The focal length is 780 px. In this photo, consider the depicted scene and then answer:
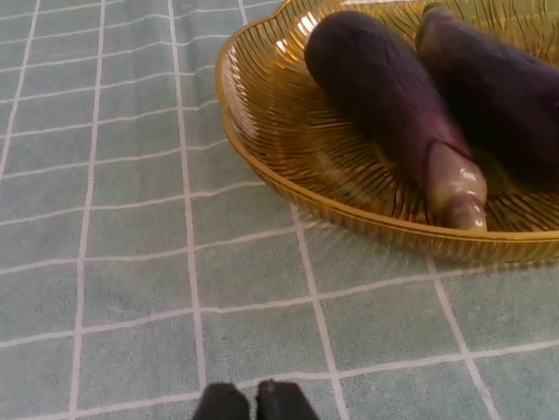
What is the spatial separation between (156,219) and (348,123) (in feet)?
0.368

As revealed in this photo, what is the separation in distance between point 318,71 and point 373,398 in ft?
0.627

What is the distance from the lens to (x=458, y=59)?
360mm

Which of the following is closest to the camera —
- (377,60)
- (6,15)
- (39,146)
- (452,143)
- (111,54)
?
(452,143)

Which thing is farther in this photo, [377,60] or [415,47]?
[415,47]

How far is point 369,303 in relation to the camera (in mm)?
299

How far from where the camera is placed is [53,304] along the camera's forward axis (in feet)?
1.023

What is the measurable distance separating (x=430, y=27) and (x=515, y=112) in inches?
3.55

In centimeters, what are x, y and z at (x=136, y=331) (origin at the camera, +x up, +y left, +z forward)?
(-4.7, 5.5, 29.7)

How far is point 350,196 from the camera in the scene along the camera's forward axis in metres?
0.350

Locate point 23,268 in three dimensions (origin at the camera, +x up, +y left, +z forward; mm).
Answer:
(-25, 110, 330)

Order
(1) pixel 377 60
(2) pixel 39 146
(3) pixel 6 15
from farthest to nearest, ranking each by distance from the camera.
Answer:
(3) pixel 6 15 > (2) pixel 39 146 > (1) pixel 377 60

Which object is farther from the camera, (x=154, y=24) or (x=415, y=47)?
(x=154, y=24)

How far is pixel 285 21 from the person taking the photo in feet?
1.384

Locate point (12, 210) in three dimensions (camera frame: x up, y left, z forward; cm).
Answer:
(0.0, 12.6, 36.3)

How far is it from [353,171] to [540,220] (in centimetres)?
8.6

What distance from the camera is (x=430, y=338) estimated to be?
0.930ft

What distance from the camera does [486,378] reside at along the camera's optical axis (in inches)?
10.56

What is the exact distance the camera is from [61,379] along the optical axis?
281mm

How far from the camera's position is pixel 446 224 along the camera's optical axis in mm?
313

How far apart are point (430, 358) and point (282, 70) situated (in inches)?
7.76

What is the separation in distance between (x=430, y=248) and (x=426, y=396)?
5.9cm

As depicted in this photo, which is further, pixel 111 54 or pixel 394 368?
pixel 111 54
